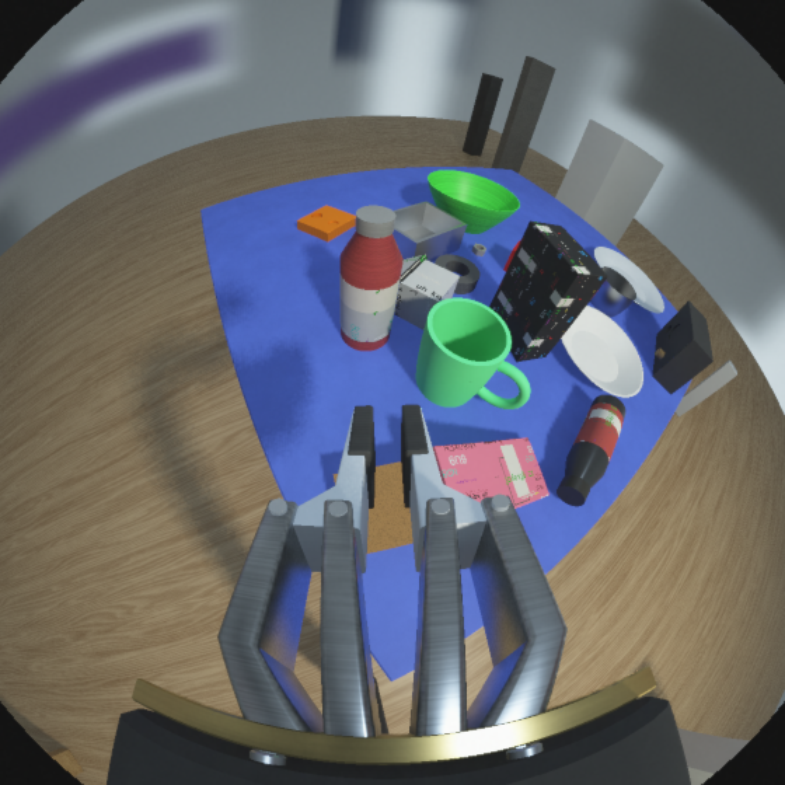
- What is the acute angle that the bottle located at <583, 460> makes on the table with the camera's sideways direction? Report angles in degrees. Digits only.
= 47
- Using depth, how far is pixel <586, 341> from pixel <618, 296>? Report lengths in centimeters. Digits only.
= 10.4
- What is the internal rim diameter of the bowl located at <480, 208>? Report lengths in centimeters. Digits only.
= 15.5
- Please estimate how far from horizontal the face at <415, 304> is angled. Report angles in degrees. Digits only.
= 90
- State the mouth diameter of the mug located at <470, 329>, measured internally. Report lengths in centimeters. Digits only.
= 6.4
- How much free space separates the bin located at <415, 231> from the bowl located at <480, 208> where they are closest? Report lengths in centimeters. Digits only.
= 1.4
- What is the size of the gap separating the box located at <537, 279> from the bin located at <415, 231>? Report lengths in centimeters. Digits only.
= 10.6
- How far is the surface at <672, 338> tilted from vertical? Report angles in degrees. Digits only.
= 3
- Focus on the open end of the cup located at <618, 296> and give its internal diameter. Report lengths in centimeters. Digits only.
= 6.9
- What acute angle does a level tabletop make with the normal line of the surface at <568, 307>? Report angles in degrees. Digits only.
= 0
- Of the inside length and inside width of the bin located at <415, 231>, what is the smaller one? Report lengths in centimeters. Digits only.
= 7.1
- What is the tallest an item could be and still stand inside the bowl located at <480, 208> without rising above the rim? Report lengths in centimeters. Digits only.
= 6.3
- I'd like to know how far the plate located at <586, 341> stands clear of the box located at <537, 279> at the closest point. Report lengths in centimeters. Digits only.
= 1.6
